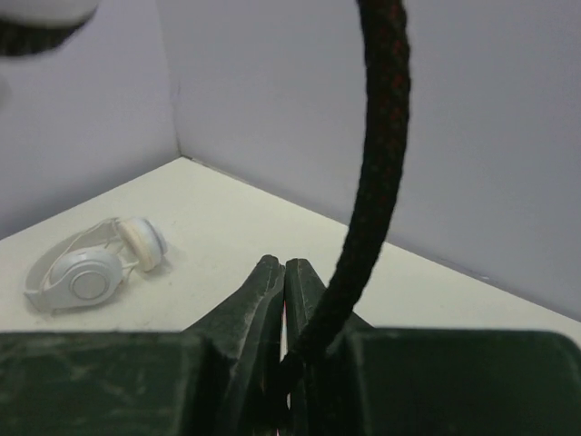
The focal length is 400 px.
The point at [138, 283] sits 60 centimetres from the camera.
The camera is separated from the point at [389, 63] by 5 centimetres.
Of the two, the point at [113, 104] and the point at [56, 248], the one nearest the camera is the point at [56, 248].
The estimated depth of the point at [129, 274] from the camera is 61 centimetres.
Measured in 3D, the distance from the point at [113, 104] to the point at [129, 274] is 38 centimetres.
